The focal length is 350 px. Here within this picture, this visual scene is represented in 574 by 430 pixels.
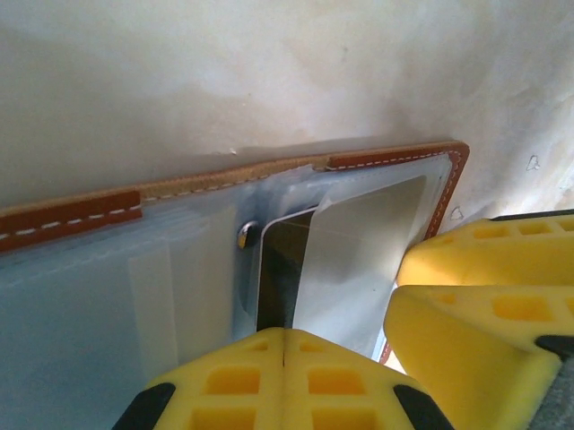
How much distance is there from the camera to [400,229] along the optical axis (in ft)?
0.348

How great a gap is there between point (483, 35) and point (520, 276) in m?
0.069

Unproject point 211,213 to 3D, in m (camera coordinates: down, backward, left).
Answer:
(-0.001, -0.065, 0.013)

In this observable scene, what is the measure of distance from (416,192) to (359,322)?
0.155 feet

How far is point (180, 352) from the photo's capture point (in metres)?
0.074

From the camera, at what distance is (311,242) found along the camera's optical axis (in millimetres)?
82

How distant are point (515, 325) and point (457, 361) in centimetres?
1.4

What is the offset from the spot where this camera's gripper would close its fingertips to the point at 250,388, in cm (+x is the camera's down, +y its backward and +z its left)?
(0.1, 2.2, 0.7)

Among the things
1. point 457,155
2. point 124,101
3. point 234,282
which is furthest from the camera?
point 457,155

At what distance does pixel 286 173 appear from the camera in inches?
2.94

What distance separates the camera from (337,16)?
0.066 m

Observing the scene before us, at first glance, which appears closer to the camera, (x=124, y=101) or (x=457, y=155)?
(x=124, y=101)

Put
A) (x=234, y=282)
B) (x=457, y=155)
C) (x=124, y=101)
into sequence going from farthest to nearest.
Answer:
(x=457, y=155) → (x=234, y=282) → (x=124, y=101)

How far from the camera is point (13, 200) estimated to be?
0.169ft

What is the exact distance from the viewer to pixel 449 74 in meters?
0.094

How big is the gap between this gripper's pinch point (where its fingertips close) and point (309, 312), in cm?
1.1

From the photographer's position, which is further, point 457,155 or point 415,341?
point 457,155

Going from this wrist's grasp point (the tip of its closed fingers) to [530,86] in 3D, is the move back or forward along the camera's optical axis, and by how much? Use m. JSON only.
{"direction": "forward", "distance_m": 0.027}

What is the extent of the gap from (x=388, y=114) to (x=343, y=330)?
0.067 m

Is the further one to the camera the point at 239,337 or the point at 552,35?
the point at 552,35

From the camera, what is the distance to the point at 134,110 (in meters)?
0.055

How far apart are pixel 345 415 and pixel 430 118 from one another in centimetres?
7.9

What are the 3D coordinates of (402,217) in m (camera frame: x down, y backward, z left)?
(0.000, -0.103, -0.035)

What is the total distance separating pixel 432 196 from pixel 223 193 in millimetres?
71

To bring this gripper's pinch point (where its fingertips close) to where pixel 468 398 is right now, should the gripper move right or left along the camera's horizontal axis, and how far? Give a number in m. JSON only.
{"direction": "right", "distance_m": 0.038}

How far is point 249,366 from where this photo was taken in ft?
0.233

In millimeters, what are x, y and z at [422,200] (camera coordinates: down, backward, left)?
(-5, -106, -43)
